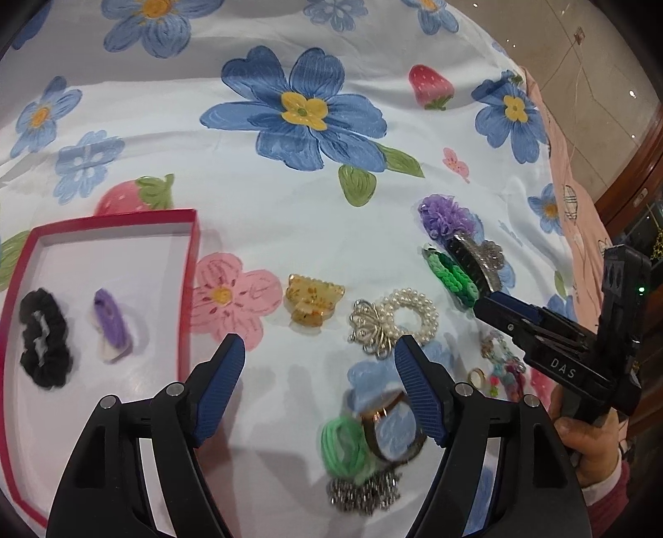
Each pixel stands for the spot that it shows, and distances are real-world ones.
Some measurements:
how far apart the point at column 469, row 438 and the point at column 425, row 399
0.027m.
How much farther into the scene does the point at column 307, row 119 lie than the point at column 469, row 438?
0.279m.
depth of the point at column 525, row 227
0.426m.
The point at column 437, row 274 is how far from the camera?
0.254m.
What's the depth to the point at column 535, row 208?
0.424m.
